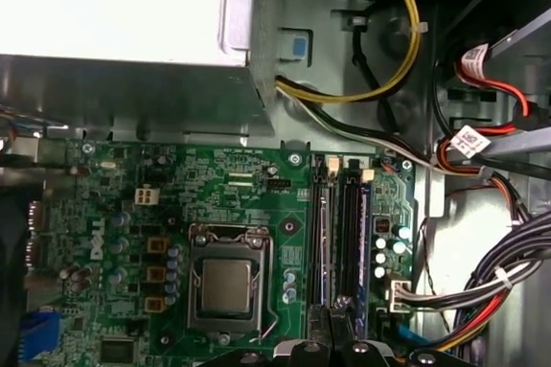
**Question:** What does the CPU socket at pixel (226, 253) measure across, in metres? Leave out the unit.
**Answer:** 0.046

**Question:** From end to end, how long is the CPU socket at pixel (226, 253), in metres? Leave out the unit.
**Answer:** 0.066

